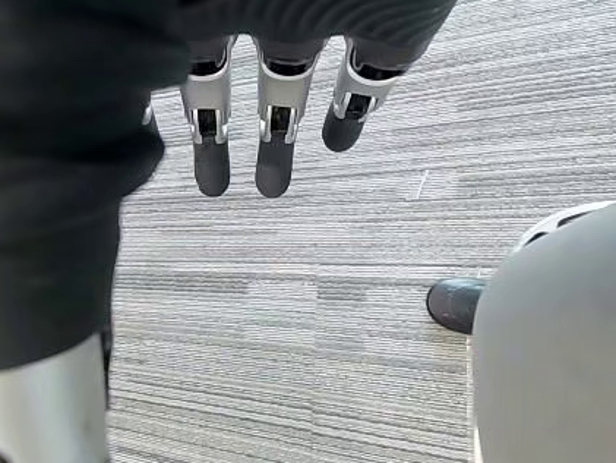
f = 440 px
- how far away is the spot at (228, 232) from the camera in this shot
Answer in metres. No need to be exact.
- Roughly 0.70 m.
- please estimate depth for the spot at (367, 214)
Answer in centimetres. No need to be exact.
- Roughly 63 cm.
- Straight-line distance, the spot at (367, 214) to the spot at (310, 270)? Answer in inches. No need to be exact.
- Roughly 4 in.
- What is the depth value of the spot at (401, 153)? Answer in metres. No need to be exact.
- Roughly 0.62 m.
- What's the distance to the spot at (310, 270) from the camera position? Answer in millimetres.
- Roughly 647 mm.
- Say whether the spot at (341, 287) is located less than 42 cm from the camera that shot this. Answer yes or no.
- No.
